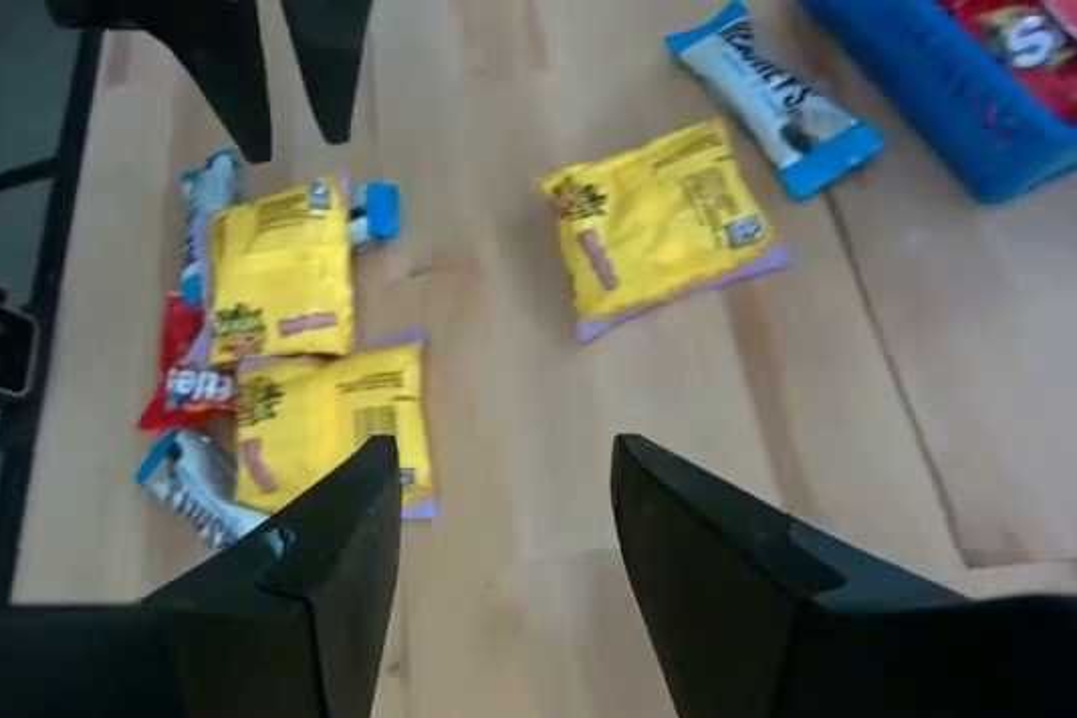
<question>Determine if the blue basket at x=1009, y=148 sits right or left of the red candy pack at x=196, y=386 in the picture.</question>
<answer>right</answer>
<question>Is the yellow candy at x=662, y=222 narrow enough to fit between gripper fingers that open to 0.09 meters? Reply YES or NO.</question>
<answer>YES</answer>
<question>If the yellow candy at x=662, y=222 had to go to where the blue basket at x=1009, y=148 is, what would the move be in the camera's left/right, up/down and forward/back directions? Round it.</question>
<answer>0.09 meters to the right, 0.01 meters up and 0.04 meters back</answer>
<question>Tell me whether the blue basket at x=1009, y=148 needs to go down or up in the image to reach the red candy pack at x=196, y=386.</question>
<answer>down</answer>
